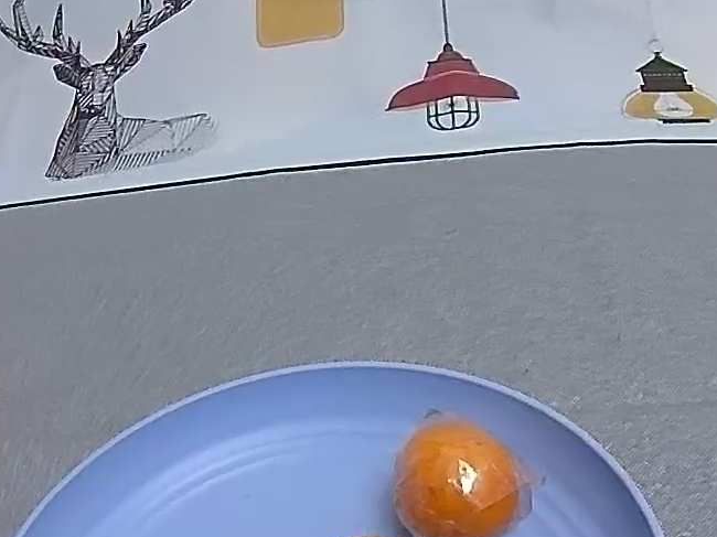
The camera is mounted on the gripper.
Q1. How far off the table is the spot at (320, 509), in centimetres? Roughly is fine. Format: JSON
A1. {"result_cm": 0}

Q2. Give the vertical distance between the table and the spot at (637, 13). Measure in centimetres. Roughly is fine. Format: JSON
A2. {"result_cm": 5}

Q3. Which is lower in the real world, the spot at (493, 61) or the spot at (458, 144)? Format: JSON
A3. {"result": "spot at (458, 144)"}

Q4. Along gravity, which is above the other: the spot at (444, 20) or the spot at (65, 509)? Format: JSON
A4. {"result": "spot at (444, 20)"}

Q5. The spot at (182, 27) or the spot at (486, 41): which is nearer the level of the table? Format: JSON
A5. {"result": "spot at (486, 41)"}

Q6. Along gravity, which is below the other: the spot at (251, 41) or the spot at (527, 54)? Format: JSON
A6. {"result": "spot at (527, 54)"}

